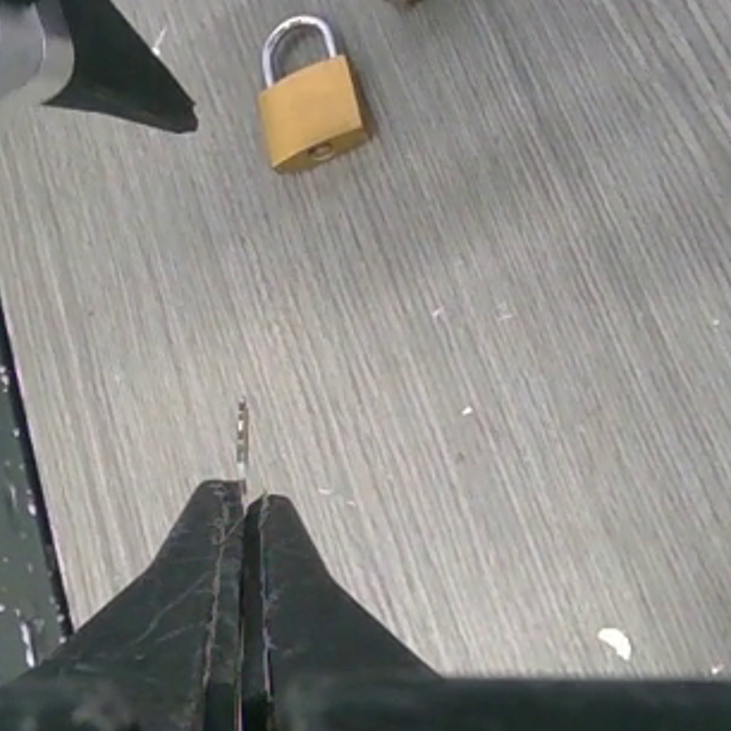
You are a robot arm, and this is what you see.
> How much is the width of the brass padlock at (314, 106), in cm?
about 3.6 cm
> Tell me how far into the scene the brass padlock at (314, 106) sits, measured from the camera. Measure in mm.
about 362 mm
